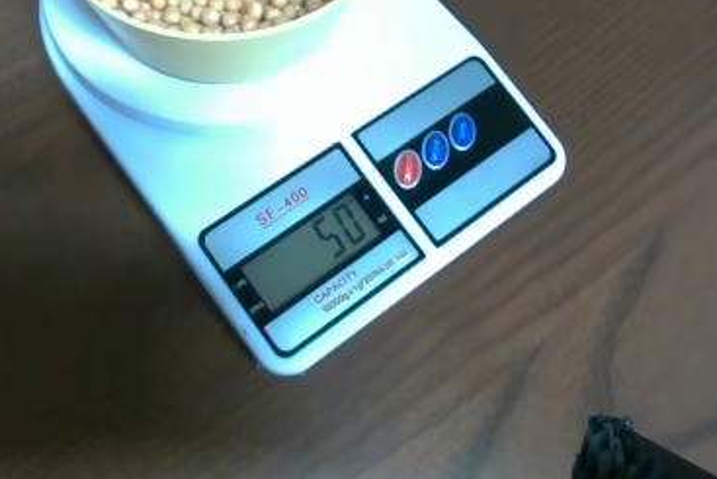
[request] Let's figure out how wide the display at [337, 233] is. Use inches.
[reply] 0.8 inches
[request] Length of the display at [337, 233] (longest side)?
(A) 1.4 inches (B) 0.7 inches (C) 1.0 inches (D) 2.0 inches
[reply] D
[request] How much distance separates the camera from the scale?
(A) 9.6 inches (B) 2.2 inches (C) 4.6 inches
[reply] A
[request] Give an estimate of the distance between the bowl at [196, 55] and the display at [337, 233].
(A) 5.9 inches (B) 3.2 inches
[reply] B
